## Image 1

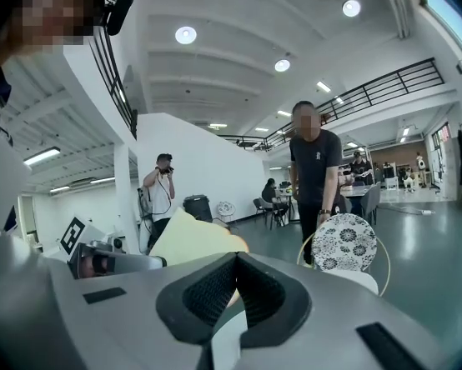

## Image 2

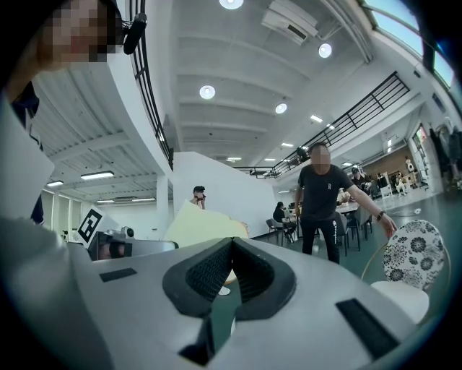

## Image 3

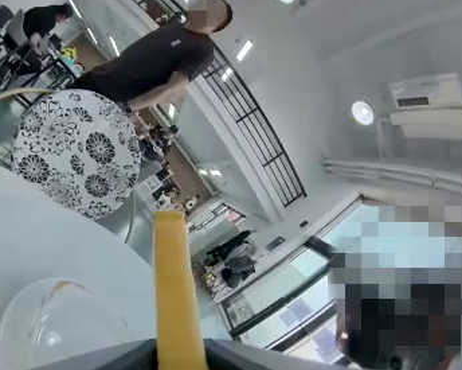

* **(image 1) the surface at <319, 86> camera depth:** 3.8 m
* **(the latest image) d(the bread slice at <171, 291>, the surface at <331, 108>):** 6.7 m
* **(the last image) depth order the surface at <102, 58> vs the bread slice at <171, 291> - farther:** the surface at <102, 58>
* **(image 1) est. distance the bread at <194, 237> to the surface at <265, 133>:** 7.4 m
